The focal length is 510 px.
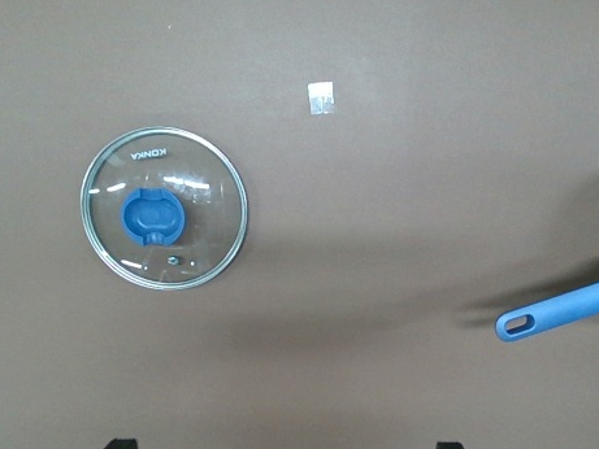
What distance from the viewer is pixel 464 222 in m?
0.531

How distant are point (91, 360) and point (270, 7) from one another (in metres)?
0.418

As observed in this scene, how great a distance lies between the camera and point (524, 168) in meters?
0.522

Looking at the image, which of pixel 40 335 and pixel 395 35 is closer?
pixel 395 35

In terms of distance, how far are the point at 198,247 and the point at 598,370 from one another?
476mm

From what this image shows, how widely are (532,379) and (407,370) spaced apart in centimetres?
14.7

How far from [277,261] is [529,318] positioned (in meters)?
0.257

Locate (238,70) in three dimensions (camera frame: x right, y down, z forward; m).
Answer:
(-0.060, -0.151, 0.511)

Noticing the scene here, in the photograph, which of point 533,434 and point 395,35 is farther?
point 533,434

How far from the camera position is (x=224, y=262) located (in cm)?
53.1

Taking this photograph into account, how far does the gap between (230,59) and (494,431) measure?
507 mm

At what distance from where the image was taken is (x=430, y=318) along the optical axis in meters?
0.547

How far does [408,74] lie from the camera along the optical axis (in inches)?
20.06

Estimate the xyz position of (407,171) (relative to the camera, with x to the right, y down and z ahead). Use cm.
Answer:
(11.2, -5.4, 52.4)

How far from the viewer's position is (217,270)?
0.532 m

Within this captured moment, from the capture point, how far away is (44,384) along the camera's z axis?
1.851 ft

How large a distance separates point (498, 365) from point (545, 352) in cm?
5.5

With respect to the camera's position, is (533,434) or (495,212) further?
(533,434)

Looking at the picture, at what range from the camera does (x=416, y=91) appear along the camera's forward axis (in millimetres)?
512

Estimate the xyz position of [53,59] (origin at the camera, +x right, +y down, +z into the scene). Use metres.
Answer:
(-0.239, -0.161, 0.512)

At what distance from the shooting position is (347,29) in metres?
0.504
